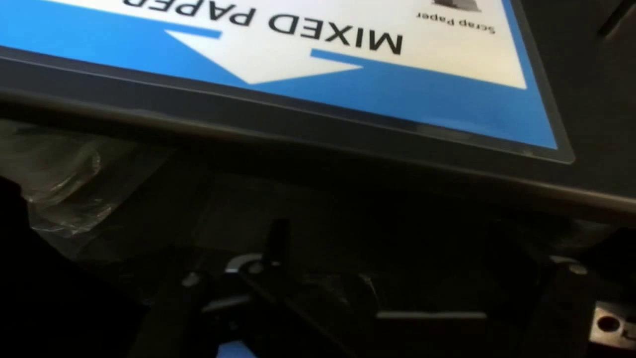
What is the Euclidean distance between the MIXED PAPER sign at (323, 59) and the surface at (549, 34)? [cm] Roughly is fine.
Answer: 15
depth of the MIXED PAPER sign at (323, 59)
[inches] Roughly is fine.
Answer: 7
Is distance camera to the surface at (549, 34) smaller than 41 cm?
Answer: Yep.
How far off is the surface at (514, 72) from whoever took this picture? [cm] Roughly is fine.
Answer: 20
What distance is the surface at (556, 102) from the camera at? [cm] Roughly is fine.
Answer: 19
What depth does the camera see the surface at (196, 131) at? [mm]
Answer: 156
